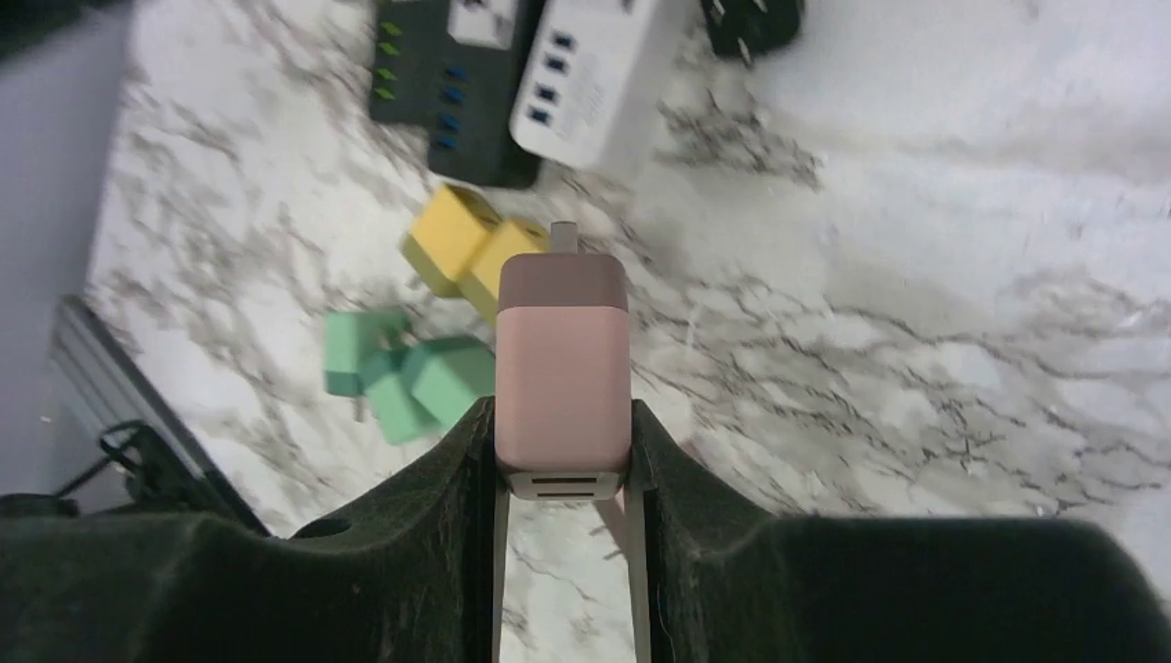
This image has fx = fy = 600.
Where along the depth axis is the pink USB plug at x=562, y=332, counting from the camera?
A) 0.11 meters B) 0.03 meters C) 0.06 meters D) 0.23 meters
A) 0.11 meters
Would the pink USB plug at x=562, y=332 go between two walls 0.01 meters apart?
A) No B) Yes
A) No
